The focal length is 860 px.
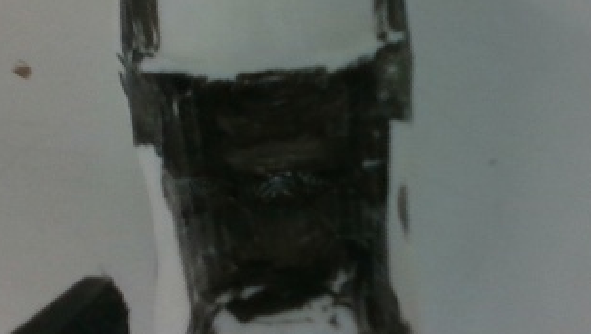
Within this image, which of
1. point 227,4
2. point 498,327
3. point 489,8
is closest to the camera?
point 227,4

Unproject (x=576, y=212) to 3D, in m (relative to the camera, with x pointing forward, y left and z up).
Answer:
(0.193, -0.064, -0.010)

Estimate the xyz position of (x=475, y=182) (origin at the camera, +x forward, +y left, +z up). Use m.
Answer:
(0.190, -0.040, -0.003)

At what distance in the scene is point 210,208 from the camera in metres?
0.137

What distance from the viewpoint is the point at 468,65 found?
18.2 cm

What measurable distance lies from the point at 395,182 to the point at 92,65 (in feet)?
0.227

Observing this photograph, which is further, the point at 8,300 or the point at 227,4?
the point at 8,300

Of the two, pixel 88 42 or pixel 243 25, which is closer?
pixel 243 25

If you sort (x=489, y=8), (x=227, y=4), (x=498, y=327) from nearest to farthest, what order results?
(x=227, y=4), (x=489, y=8), (x=498, y=327)

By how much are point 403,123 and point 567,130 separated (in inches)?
1.44

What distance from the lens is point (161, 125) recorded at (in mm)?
140

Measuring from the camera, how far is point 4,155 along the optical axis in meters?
0.186

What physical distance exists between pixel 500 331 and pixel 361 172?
0.082m

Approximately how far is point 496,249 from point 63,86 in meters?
0.101

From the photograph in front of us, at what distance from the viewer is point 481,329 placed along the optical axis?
7.94 inches

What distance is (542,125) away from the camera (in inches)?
7.34

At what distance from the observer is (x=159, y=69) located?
0.138 m

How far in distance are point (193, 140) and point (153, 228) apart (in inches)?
2.33

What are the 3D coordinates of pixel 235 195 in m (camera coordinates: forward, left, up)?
(0.137, 0.009, -0.004)

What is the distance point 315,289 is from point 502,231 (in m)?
0.075

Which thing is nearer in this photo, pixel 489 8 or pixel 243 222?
pixel 243 222

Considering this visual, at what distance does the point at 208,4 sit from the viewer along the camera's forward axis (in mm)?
134

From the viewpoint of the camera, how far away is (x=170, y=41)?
0.136 metres
